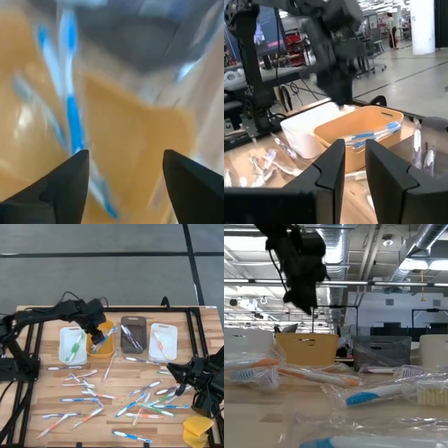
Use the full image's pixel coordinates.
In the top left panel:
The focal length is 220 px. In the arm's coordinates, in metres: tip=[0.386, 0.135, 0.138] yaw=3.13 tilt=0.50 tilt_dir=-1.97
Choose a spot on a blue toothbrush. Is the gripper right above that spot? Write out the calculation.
Blue toothbrush: pixel (70, 105)
Where the gripper would land: (95, 151)
Offset right in the image ≈ -0.029 m
Offset up in the image ≈ 0.043 m
Image right, in the arm's axes = (cos(yaw), sin(yaw)) = (cos(3.13), sin(3.13)) = (-1.000, 0.012)
Image up, in the arm's axes = (-sin(yaw), cos(yaw)) = (-0.012, -1.000)
Move = offset right · image right + offset up · image up = -0.029 · (-1.000, 0.012) + 0.043 · (-0.012, -1.000) = (0.028, -0.043) m
Target = tip + move = (0.386, 0.135) + (0.028, -0.043) = (0.414, 0.092) m
Length of the move = √(0.028² + (-0.043)²) = 0.051 m
Lined up (within 0.02 m)? 0.051 ≥ 0.02, so no
